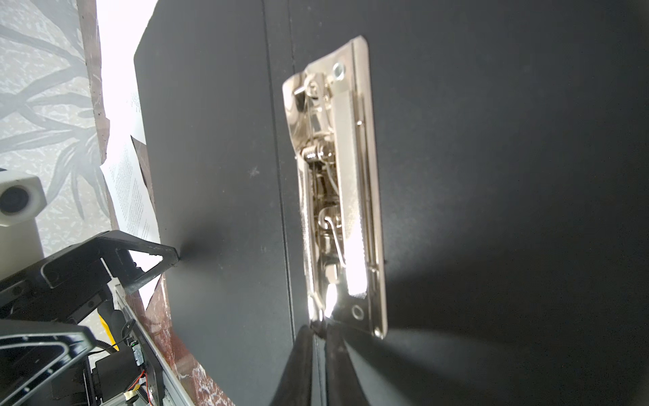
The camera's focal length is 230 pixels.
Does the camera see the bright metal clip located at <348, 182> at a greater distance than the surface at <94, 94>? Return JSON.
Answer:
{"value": false}
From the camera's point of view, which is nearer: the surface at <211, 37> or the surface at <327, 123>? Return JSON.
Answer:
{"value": "surface at <327, 123>"}
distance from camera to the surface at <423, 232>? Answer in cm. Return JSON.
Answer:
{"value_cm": 7.1}
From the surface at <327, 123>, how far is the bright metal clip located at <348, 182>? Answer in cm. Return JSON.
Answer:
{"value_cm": 2.1}
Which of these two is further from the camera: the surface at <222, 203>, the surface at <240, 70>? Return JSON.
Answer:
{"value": "surface at <222, 203>"}
